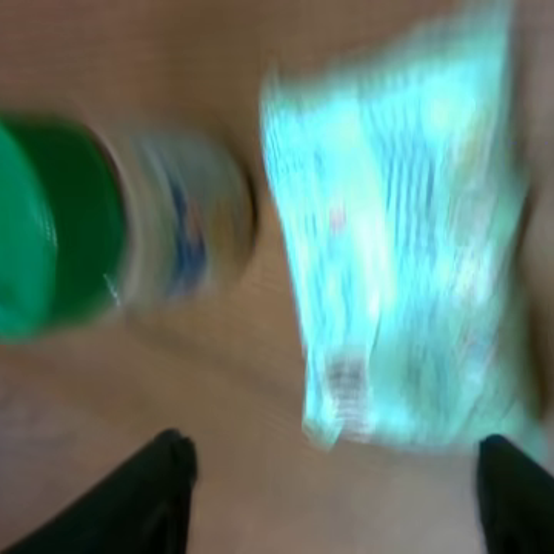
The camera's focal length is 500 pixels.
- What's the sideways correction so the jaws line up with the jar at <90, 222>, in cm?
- The lateral move that lines the hand up with the jar at <90, 222> is 6.7cm to the left.
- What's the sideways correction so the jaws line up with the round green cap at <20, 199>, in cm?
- The lateral move that lines the hand up with the round green cap at <20, 199> is 8.3cm to the left.
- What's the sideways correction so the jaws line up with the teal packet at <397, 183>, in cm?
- The lateral move that lines the hand up with the teal packet at <397, 183> is 1.4cm to the right.
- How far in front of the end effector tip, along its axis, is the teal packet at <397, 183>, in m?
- Depth-wise, along the approach, the teal packet at <397, 183> lies in front of the fingers by 0.069m.
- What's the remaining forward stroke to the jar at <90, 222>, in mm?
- Measured along the approach axis, the fingertips are short of the jar at <90, 222> by 51mm.
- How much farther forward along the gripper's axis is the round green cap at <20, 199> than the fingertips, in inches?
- The approach depth from the fingertips to the round green cap at <20, 199> is about 1.9in.
